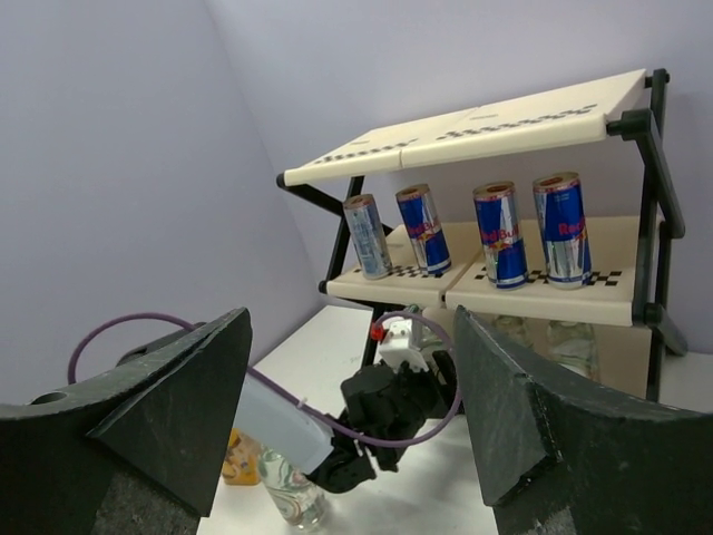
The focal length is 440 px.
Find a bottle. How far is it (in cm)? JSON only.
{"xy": [570, 339], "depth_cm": 58.4}
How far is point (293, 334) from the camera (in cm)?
112.8
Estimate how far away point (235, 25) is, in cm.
94.6
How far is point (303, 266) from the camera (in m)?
1.181
